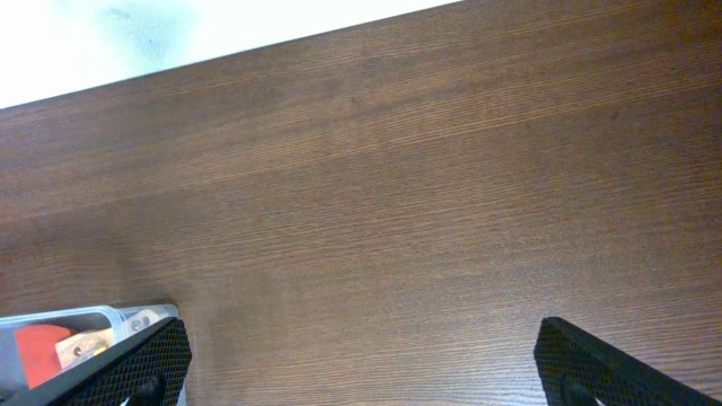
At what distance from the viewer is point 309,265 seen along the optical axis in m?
0.381

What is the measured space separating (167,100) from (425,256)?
0.349 metres

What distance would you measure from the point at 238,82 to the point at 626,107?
1.353 feet

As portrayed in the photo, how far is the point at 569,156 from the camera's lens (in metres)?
0.361

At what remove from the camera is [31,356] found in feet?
1.330

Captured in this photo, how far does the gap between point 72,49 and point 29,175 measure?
176mm

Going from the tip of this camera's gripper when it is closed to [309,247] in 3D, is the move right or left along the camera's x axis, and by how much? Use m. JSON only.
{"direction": "left", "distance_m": 0.050}

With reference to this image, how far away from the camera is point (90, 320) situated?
0.403 m

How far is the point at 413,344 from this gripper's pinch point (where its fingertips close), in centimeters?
28.7

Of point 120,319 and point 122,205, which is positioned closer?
point 120,319

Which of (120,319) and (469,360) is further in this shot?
(469,360)

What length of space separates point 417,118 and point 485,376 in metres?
0.262

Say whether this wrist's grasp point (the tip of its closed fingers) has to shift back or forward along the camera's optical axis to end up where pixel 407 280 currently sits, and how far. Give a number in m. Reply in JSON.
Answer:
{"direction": "forward", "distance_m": 0.271}

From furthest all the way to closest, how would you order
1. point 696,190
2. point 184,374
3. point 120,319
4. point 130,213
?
point 130,213 > point 696,190 > point 120,319 > point 184,374

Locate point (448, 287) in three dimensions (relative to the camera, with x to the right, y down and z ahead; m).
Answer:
(0.089, 0.084, 0.359)

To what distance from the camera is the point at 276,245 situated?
0.389m

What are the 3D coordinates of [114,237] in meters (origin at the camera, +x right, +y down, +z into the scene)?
(-0.280, 0.041, 0.418)

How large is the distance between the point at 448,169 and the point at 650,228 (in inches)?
7.67

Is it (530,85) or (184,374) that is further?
(530,85)

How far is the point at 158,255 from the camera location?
40.6 cm

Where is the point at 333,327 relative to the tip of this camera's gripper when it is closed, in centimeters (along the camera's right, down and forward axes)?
(-2.4, 9.2, 27.5)

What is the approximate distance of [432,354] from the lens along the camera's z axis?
0.353m

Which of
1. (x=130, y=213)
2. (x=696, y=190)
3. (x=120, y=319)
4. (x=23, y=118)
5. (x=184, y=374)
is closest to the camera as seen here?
(x=184, y=374)

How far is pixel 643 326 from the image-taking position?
33.1 centimetres

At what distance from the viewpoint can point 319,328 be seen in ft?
1.217

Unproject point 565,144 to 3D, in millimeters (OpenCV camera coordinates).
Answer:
(207, -57, 363)

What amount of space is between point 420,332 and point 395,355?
0.034m
